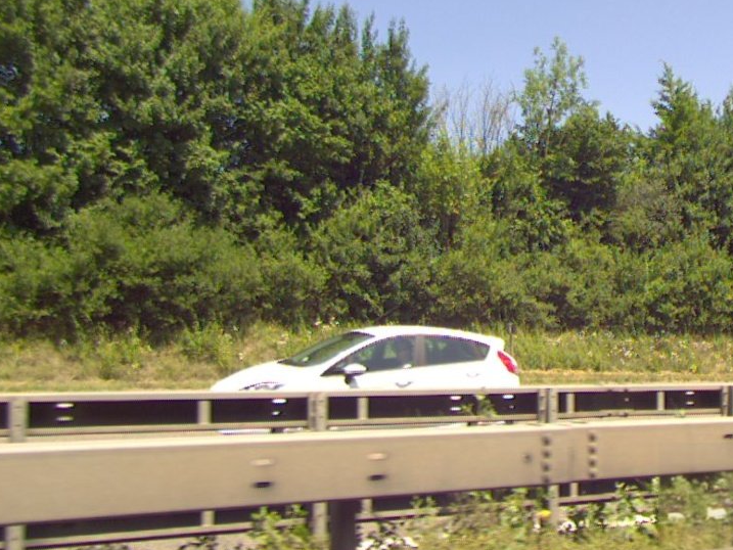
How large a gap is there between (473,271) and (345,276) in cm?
369

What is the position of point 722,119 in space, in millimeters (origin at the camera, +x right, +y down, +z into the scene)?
(12976, -5515, 35494)

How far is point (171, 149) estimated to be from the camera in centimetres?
2760

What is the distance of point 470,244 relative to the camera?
3021 cm

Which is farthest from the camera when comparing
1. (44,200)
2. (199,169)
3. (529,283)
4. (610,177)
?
(610,177)

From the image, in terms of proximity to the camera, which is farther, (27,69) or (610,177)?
(610,177)

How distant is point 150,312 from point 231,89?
20.1 ft

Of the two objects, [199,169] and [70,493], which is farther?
[199,169]

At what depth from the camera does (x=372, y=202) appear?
92.6 feet

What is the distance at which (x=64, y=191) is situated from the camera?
88.3 feet

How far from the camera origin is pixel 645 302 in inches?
1296

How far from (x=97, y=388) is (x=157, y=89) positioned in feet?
76.2

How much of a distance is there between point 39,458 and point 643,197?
32907 mm

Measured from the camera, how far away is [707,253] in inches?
1278

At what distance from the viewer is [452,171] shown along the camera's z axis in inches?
1189

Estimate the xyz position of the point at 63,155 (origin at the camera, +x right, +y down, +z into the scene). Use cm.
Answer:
(-736, -281, 2665)

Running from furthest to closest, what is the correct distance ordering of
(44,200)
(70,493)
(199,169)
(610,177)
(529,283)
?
1. (610,177)
2. (529,283)
3. (199,169)
4. (44,200)
5. (70,493)

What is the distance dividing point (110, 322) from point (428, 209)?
9094mm

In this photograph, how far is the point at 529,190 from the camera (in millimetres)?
32506

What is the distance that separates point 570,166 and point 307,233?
9.87 meters

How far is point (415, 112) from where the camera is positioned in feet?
102

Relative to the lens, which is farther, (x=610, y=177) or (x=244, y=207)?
(x=610, y=177)

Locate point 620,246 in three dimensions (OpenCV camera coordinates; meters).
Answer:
(8.31, -0.91, 32.22)
